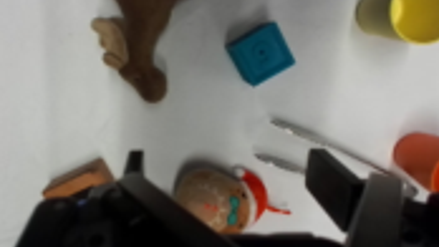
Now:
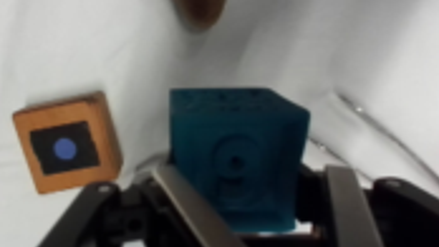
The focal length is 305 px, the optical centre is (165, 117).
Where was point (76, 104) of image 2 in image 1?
[84, 175]
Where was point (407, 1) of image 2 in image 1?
[302, 42]
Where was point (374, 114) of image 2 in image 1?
[304, 127]
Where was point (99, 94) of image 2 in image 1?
[98, 161]
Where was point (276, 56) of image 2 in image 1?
[218, 103]
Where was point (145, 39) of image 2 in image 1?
[120, 114]
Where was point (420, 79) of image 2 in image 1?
[330, 93]
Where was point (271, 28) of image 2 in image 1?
[208, 85]
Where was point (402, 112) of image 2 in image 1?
[325, 120]
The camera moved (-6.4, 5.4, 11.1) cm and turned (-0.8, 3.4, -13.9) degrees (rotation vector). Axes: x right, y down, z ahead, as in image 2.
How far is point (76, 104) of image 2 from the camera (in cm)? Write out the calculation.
Match in image 1: (84, 175)
Lens distortion: small
With the camera's turn undone = (84, 175) rotated by (0.8, -3.4, 13.9) degrees = (53, 148)
Shift in y = 148 - 104 = 44 px
Pixels from centre = 148 - 117 = 31 px
Depth = (focal length * move down - pixels from centre * move ahead) / shift = (305 * 5.4 - 31 * 11.1) / 44 = (1647 - 344.1) / 44 = 1302.9 / 44 = 29.6 cm
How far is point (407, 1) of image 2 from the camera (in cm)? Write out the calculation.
Match in image 1: (302, 42)
Lens distortion: small
With the camera's turn undone = (302, 42) rotated by (0.8, -3.4, 13.9) degrees = (295, 72)
Shift in x = 295 - 407 = -112 px
Pixels from centre = 295 - 165 = 130 px
Depth = (focal length * move right - pixels from centre * move ahead) / shift = (305 * (-6.4) - 130 * 11.1) / (-112) = (-1952 - 1443) / (-112) = -3395 / (-112) = 30.3 cm
